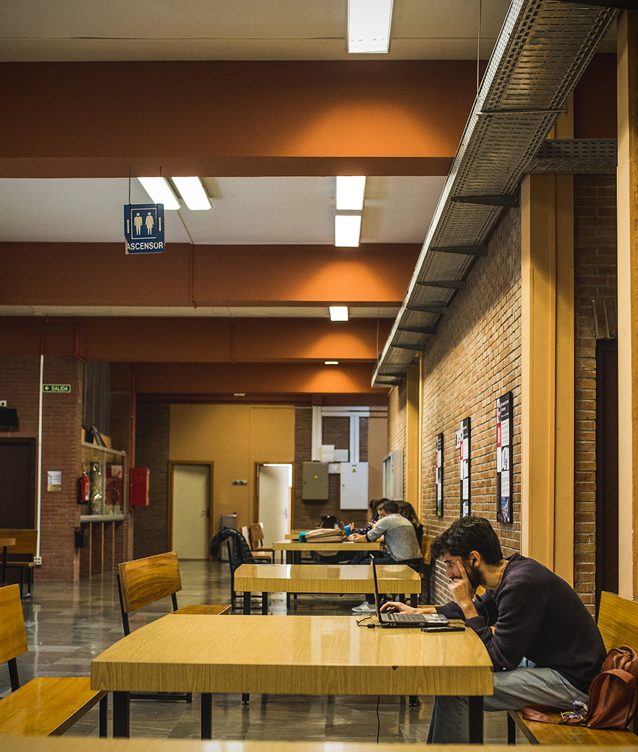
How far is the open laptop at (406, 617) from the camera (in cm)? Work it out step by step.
Edge pixels: (371, 561), (456, 629)
Real size ≈ 39.0 cm
Size in pixels = sqrt((456 - 371)^2 + (629 - 561)^2) = 109 px
Focal length ≈ 800 px
Depth = focal length * real size / size in pixels = 800 * 39.0 / 109 = 286.2 cm
